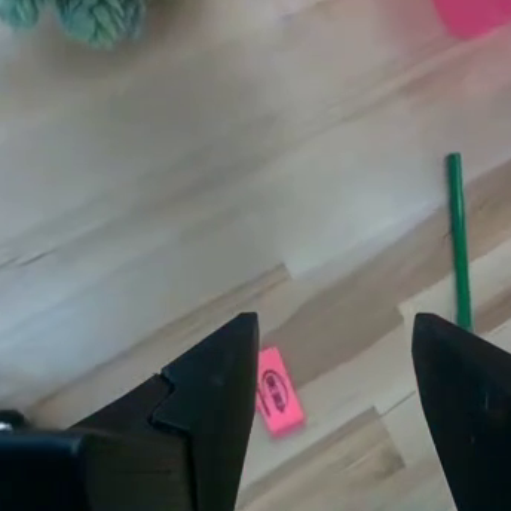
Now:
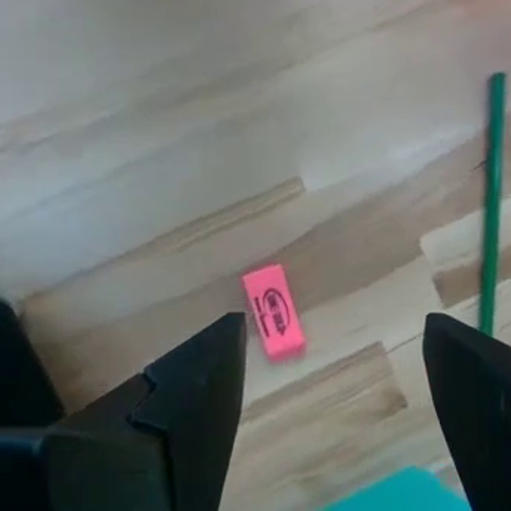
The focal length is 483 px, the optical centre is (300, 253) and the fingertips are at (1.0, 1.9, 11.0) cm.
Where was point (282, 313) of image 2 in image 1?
[281, 392]
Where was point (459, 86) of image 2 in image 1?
[418, 167]
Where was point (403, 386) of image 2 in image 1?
[399, 447]
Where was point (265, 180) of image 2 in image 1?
[251, 268]
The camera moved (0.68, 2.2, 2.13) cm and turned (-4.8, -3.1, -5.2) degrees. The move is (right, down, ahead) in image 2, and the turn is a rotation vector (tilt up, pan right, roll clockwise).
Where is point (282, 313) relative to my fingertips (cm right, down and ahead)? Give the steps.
Match in image 1: (281, 392)
Lens distortion: small
Corrected for the turn = (281, 392) rotated by (4.8, 3.1, 5.2) degrees = (297, 348)
Disparity in y = 348 − 313 = 35 px
Pixels from centre = 348 − 253 = 95 px
Depth = (focal length × move down − pixels from centre × move ahead) ÷ disparity = (483 × 2.2 − 95 × 2.13) ÷ 35 = (1062.6 − 202.35) ÷ 35 = 860.25 ÷ 35 = 24.6 cm
Right of the camera = (x − centre x) × depth ÷ focal length = (282 − 300) × 24.6 ÷ 483 = -0.9 cm
Down from the camera = (y − centre y) × depth ÷ focal length = (313 − 253) × 24.6 ÷ 483 = 3.1 cm
From the fingertips = (right, down, depth) − fingertips = (-0.9, 3.1, 24.6) − (1.0, 1.9, 11.0) = (-1.9, 1.2, 13.6) cm
Between the fingers? no
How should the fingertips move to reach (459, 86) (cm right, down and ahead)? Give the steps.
Match in image 1: (418, 167)
Lens distortion: small
Corrected for the turn = (418, 167) rotated by (4.8, 3.1, 5.2) degrees = (458, 136)
Disparity in y = 136 − 86 = 50 px
Pixels from centre = 136 − 253 = -117 px
Depth = (focal length × move down − pixels from centre × move ahead) ÷ disparity = (483 × 2.2 − (-117) × 2.13) ÷ 50 = (1062.6 − (-249.21)) ÷ 50 = 1311.81 ÷ 50 = 26.2 cm
Right of the camera = (x − centre x) × depth ÷ focal length = (459 − 300) × 26.2 ÷ 483 = 8.6 cm
Down from the camera = (y − centre y) × depth ÷ focal length = (86 − 253) × 26.2 ÷ 483 = -9.1 cm
From the fingertips = (right, down, depth) − fingertips = (8.6, -9.1, 26.2) − (1.0, 1.9, 11.0) = (7.6, -11.0, 15.2) cm
Between the fingers? no
